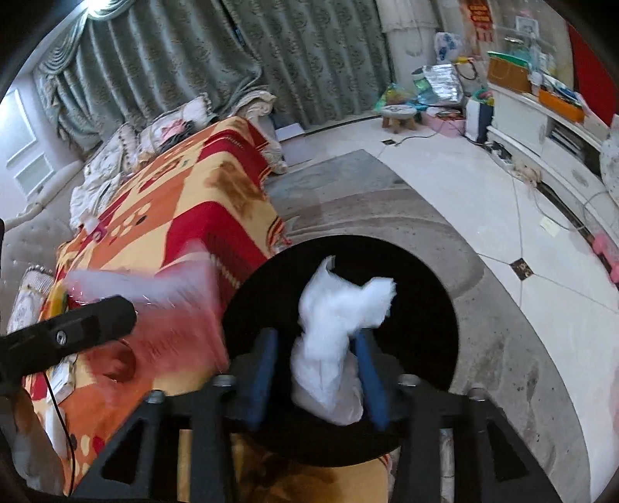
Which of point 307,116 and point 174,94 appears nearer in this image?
point 174,94

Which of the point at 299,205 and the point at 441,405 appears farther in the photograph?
the point at 299,205

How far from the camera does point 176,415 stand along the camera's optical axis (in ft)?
0.20

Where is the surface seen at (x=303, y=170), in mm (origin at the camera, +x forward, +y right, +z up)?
(1298, -44, 612)

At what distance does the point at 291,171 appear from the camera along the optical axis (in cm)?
132.4

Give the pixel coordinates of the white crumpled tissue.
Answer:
(341, 325)

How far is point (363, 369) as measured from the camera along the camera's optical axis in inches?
3.76

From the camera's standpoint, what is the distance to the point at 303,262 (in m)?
0.24

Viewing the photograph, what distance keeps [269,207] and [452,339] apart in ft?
1.65

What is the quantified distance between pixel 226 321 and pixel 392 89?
2.00 m

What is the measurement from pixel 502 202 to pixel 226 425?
1.21 m

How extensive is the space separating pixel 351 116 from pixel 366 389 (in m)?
2.29

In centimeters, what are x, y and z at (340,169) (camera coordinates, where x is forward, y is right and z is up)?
(120.1, 15.6, 57.2)

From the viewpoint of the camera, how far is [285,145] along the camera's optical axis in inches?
50.35

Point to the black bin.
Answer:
(418,321)

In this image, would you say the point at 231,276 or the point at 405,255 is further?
the point at 231,276

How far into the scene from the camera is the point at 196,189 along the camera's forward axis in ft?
1.27

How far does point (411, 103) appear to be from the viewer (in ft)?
4.46

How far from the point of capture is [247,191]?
19.16 inches
